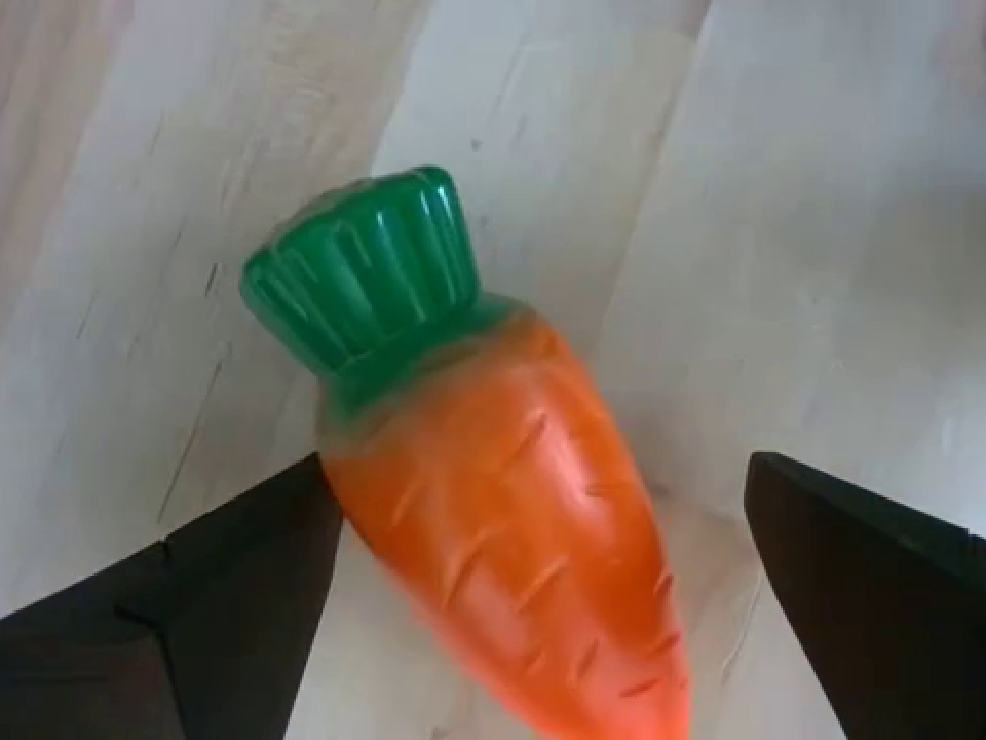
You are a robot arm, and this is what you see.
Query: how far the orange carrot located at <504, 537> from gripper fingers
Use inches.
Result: 1.3 inches
